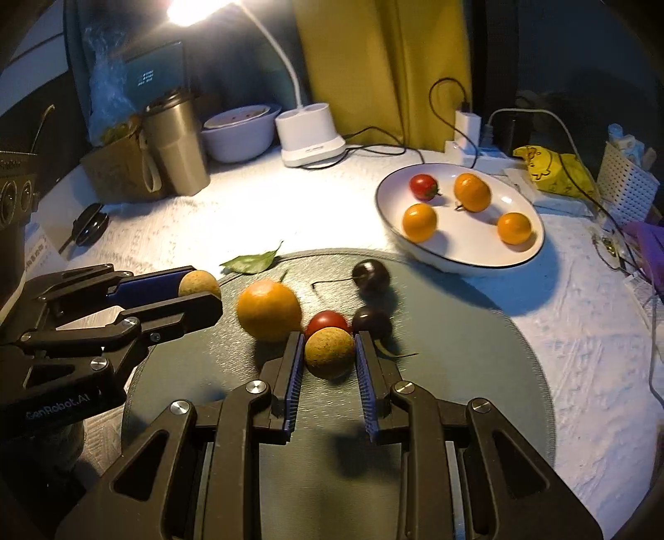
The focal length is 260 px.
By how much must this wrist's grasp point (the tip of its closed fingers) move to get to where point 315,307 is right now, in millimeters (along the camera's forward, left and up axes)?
(61, 11, 10)

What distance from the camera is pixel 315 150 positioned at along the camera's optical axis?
14.44 inches

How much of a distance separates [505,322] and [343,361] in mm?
136

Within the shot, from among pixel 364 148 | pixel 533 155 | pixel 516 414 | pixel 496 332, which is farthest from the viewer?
pixel 364 148

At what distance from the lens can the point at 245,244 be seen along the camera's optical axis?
253mm

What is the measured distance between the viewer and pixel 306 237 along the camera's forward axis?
25.0cm

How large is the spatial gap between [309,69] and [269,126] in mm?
121

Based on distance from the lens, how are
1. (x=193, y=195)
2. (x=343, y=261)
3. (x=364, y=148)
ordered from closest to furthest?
(x=343, y=261)
(x=193, y=195)
(x=364, y=148)

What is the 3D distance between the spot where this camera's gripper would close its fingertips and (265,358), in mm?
62

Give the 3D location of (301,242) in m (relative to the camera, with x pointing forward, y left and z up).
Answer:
(0.246, 0.027, 0.029)

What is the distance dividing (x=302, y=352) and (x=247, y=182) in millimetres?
314

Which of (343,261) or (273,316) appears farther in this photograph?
(343,261)

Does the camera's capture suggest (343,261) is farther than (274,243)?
No

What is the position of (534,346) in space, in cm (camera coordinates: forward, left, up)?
(14.0, -15.4, -5.6)

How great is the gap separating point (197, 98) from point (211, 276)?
1.509ft

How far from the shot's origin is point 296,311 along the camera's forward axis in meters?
0.156

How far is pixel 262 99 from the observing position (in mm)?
413

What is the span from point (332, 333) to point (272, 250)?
0.485 feet

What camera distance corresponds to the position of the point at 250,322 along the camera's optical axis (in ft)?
0.483

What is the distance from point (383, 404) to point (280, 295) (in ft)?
0.317

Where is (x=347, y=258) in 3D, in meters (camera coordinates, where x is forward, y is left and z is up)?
(0.220, -0.016, 0.011)

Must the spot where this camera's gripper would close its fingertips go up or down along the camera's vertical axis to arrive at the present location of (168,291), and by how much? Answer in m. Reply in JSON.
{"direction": "up", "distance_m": 0.025}

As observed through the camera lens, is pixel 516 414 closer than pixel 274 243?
Yes

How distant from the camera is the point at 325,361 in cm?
10.6

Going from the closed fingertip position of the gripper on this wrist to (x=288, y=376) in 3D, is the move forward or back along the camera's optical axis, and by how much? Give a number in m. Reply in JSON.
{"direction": "back", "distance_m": 0.044}

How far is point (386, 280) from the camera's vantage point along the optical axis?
0.176 meters

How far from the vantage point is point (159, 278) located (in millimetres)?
122
